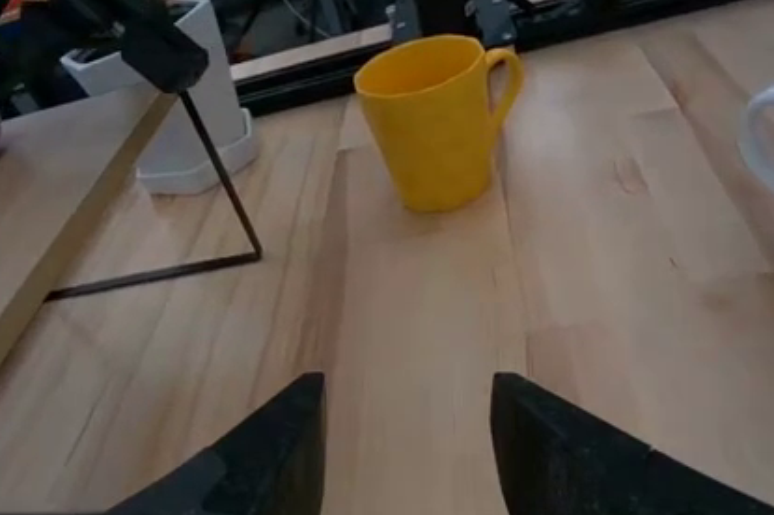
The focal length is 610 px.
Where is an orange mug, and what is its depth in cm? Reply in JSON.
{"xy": [435, 118], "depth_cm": 38.2}
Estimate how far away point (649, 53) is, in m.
0.53
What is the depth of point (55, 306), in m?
0.49
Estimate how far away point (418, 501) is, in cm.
28.2
